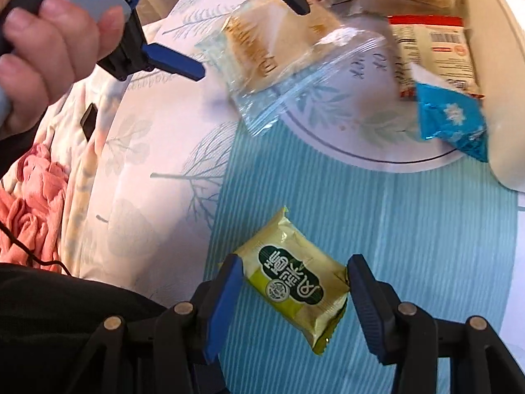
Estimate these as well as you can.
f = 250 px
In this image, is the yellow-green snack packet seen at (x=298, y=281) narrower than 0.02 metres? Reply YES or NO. NO
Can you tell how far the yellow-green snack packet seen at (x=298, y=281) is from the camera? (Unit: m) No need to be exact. 0.12
